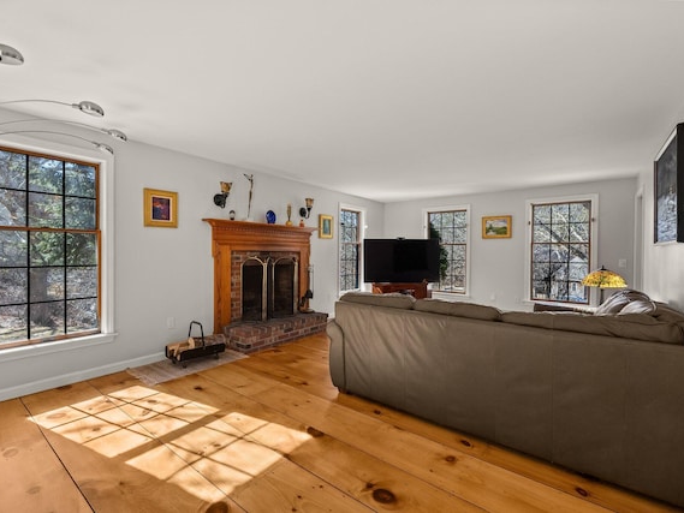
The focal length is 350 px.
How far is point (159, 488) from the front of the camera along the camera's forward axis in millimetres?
1795

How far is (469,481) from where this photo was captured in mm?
1891

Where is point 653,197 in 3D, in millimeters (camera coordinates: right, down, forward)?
(3177, -603, 3643)

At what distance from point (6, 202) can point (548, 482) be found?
4407 mm

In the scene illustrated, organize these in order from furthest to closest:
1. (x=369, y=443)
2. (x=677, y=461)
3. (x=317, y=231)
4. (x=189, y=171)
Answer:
(x=317, y=231) → (x=189, y=171) → (x=369, y=443) → (x=677, y=461)

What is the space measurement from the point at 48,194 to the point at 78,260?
2.14ft

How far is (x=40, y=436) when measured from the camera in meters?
2.27

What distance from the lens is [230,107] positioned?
9.14ft

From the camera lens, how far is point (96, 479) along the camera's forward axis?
6.09 feet

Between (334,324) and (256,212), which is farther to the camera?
(256,212)

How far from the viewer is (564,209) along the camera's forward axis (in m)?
5.87

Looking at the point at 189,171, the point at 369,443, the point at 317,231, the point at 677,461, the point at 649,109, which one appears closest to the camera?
the point at 677,461

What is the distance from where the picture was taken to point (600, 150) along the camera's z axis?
394 centimetres

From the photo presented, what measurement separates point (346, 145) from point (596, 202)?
13.9 feet

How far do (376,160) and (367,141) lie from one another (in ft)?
2.55

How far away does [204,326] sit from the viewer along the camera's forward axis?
14.3ft

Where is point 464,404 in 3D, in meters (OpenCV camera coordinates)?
(0.81, 0.98, 2.33)

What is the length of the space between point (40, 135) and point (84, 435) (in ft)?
8.37

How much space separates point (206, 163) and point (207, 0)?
293 centimetres

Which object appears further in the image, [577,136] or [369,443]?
[577,136]

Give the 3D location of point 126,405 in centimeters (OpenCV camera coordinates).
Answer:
(-174, 120, 274)

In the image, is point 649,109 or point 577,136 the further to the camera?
point 577,136

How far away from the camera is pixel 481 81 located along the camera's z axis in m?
2.36
